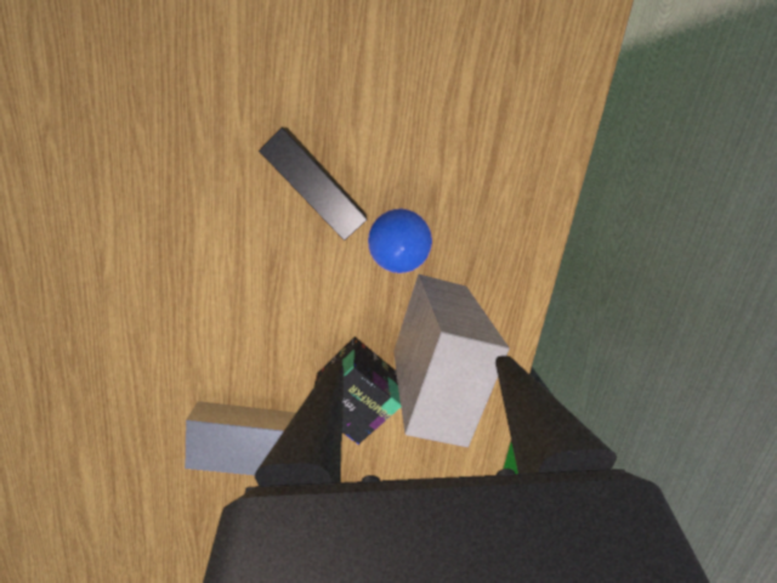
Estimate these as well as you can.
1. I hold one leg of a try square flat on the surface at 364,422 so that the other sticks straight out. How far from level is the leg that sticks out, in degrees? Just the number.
90
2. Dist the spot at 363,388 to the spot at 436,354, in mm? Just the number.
113
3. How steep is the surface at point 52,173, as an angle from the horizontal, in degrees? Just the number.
0
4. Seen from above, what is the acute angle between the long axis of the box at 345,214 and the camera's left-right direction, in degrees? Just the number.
48
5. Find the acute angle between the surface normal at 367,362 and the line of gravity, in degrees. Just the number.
90
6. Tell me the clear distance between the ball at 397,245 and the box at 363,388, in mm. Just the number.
85
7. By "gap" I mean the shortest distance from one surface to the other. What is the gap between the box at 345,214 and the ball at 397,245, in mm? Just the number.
6
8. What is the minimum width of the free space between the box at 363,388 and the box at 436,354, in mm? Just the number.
14
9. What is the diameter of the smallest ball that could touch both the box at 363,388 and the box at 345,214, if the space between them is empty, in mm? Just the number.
106
